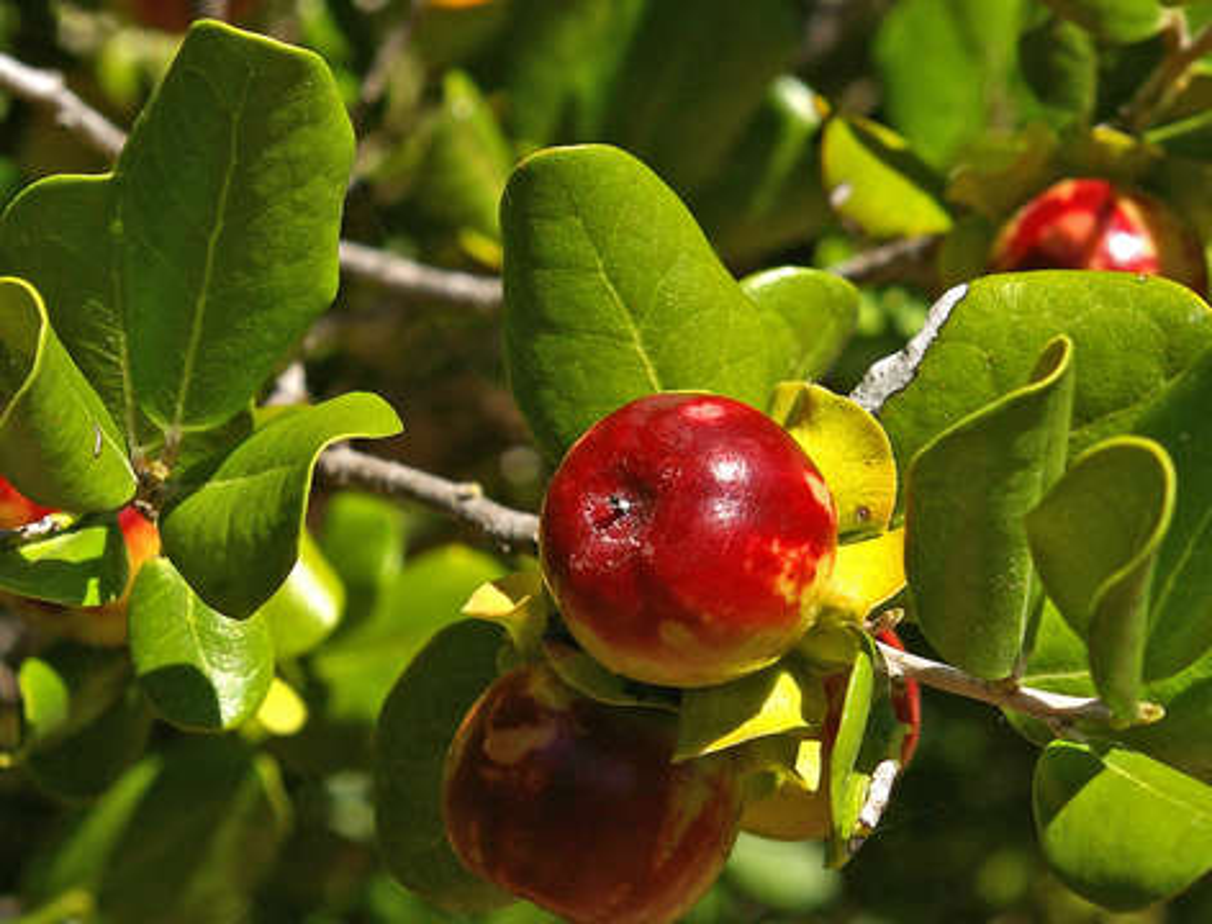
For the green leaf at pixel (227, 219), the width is 1.6 cm.
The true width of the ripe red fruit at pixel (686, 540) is 2.0 cm.
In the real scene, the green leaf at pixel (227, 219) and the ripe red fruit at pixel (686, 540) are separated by 4.2 cm, point to point.
